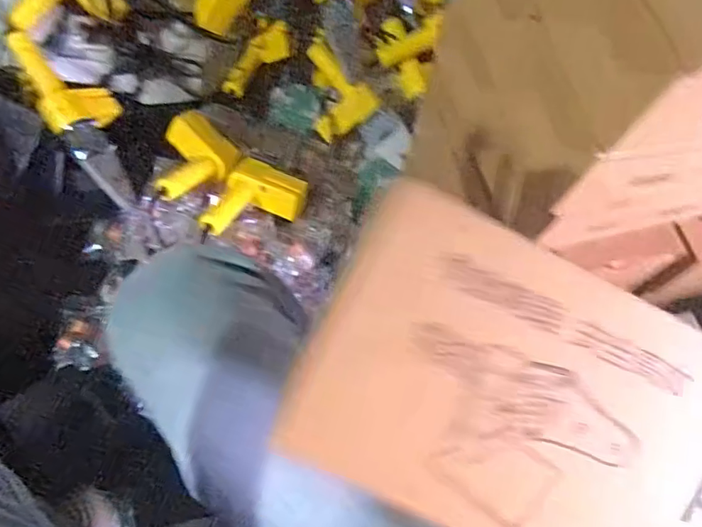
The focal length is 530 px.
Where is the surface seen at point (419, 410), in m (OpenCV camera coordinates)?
(0.029, 0.062, 0.227)

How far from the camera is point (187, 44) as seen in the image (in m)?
0.860

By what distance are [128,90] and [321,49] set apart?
1.027 ft

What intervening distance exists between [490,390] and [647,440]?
7.2 centimetres

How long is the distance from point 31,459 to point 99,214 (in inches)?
13.51

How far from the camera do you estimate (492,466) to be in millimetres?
232

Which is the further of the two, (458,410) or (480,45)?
(480,45)

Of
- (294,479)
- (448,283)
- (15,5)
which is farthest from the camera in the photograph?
(15,5)

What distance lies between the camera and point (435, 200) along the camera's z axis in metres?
0.215

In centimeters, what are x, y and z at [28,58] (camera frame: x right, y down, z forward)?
(-45.7, -29.0, 75.7)

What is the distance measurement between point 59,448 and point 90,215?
32.7cm

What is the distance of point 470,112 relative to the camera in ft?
1.696

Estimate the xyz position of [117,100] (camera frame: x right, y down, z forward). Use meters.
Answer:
(-0.368, -0.257, 0.844)

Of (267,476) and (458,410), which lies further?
(267,476)

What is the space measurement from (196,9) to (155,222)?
0.357 m

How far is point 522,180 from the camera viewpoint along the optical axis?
1.498 ft

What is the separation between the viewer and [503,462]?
0.231 meters

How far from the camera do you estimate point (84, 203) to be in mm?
799

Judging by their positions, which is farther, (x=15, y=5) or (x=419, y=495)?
(x=15, y=5)

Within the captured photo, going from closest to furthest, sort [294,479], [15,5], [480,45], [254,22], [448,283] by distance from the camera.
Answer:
[448,283] < [294,479] < [480,45] < [15,5] < [254,22]

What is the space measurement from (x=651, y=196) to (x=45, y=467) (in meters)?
0.766

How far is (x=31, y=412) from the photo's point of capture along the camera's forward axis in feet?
2.246

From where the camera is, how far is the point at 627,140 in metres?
0.335
